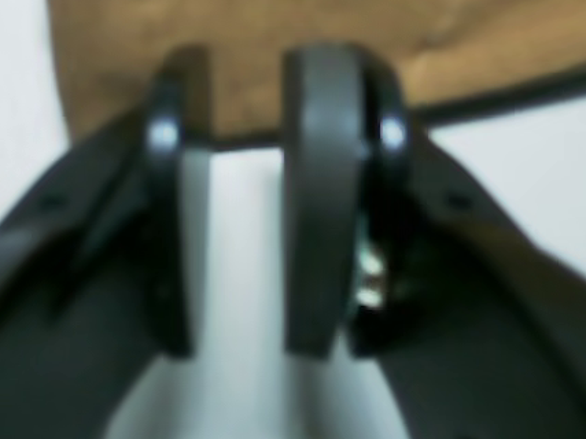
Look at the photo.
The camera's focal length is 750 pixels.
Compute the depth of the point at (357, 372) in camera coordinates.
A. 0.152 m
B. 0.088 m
A.
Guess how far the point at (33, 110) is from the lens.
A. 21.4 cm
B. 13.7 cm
B.
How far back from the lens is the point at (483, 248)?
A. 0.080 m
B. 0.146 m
A.
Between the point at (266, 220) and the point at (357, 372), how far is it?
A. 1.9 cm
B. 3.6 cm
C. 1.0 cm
B.
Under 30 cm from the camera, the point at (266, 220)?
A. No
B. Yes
B.
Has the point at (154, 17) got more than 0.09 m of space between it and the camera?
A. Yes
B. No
A.
